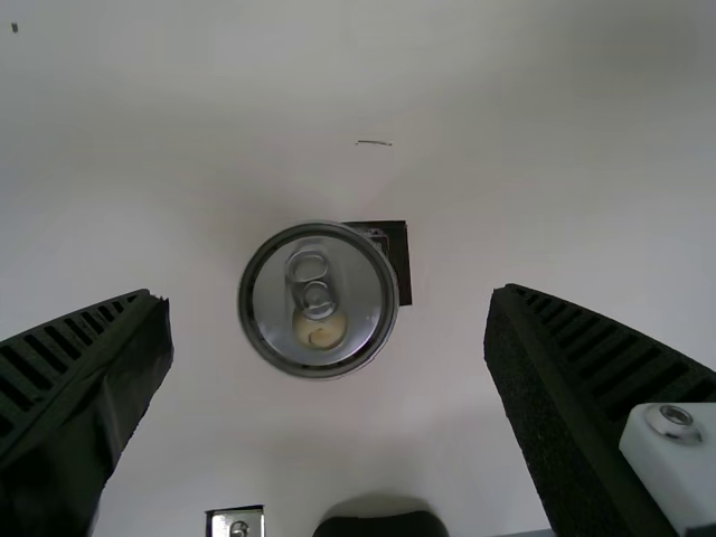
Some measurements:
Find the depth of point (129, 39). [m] The depth is 0.299 m.
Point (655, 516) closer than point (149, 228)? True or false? True
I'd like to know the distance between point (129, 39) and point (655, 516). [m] Roughly 0.365 m in a straight line.
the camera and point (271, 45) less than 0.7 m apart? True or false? True
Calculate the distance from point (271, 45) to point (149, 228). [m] Best guess: 0.153 m.
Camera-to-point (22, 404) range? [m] Estimated at 0.074 m.
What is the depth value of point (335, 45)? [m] I'd estimate 0.308 m.
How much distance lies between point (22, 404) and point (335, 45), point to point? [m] That's roughly 0.297 m.
